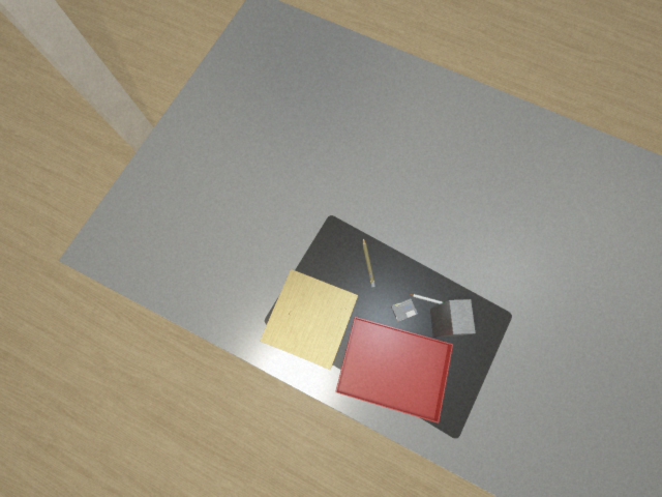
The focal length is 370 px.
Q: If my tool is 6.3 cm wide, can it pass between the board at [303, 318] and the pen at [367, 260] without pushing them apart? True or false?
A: False.
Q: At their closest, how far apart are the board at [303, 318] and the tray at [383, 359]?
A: About 1.1 cm.
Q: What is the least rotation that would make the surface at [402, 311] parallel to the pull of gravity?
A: About 90 degrees.
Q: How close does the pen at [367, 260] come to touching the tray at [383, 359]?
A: About 8.9 cm.
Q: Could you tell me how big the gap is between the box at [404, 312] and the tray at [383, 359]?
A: About 2.0 cm.
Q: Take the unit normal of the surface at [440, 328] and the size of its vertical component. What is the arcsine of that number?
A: About 0 degrees.
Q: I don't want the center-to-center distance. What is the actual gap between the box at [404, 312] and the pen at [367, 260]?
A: About 6.4 cm.
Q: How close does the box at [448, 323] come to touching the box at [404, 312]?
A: About 3.6 cm.
